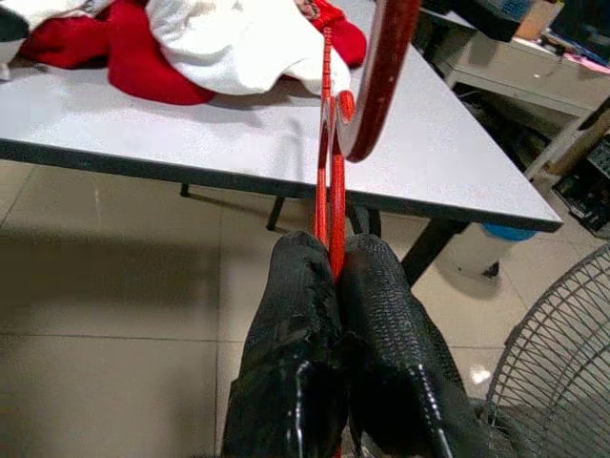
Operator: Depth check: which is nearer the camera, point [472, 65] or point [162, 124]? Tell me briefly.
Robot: Point [162, 124] is closest.
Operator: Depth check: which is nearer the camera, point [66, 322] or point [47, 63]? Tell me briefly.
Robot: Point [47, 63] is closest.
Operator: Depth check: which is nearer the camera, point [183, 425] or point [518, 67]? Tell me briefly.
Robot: Point [183, 425] is closest.
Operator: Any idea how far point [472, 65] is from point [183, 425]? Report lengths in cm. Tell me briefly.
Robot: Around 110.8 cm, point to point.
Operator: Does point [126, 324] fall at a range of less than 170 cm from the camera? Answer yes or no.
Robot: yes
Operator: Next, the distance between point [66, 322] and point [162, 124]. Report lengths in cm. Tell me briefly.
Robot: ~76.2 cm
